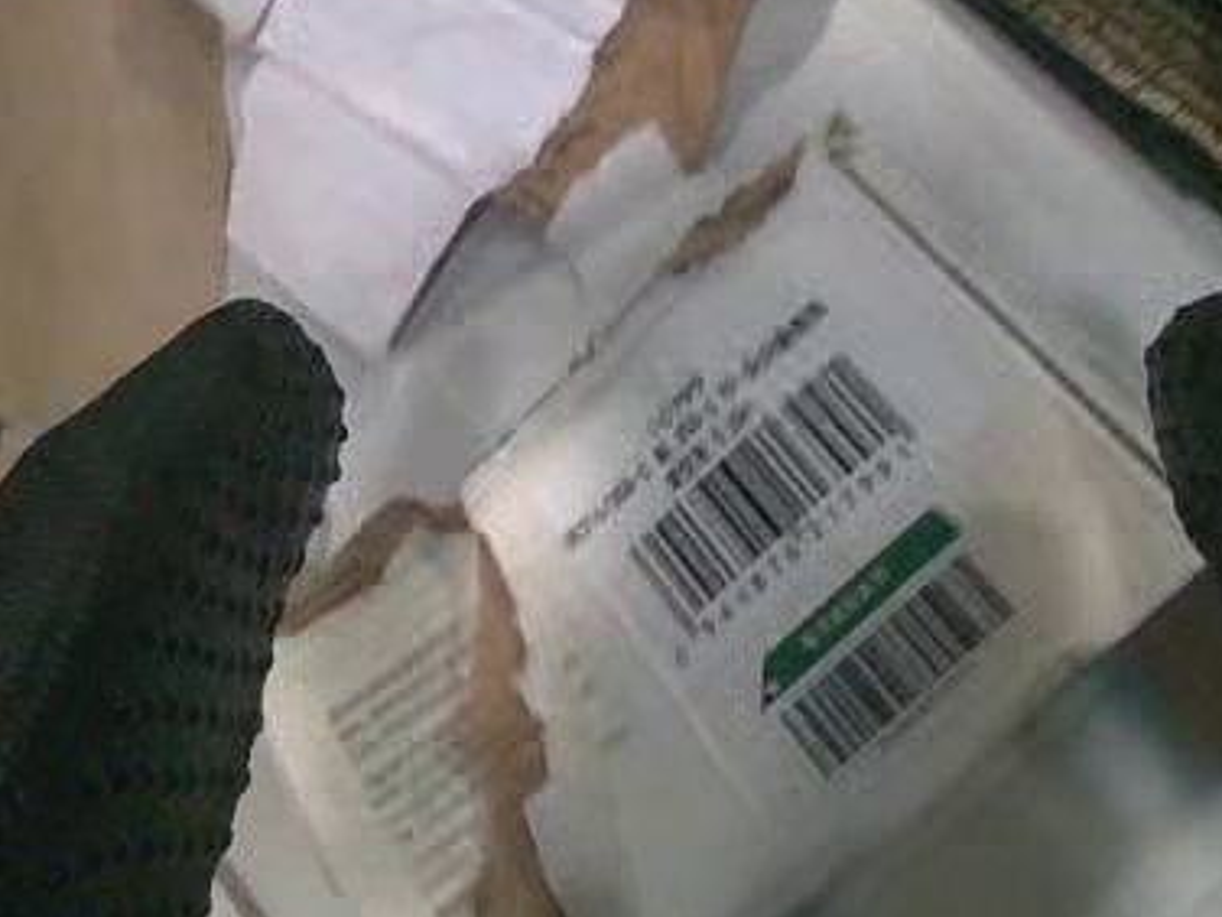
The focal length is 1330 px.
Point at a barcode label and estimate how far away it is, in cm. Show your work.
Pixel: (950, 616)
Opposite edges: (804, 750), (990, 583)
Size in pixels = √((990 - 804)² + (750 - 583)²) = 250 px
True size ≈ 2.6 cm
Distance = focal length × true size / size in pixels = 1330 × 2.6 / 250 = 13.8 cm
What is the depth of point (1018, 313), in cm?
15.1
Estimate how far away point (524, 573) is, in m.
0.164
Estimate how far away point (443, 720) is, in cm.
16.2
